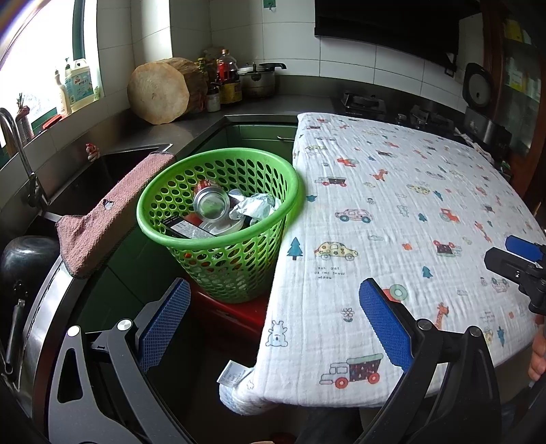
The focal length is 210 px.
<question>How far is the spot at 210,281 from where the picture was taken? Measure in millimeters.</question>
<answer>The camera is 336 millimeters from the spot at 210,281.</answer>
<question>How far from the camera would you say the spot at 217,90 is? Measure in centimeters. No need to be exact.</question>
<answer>About 77 centimeters from the camera.</answer>
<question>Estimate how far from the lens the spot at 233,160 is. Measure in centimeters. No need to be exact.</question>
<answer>The camera is 43 centimeters from the spot at 233,160.</answer>
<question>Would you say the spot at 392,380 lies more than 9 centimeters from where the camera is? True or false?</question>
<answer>True.</answer>
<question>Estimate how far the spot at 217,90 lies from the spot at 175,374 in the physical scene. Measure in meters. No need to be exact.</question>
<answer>Looks like 1.08 meters.</answer>
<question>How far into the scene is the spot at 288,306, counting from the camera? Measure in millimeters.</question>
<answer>Looks like 189 millimeters.</answer>
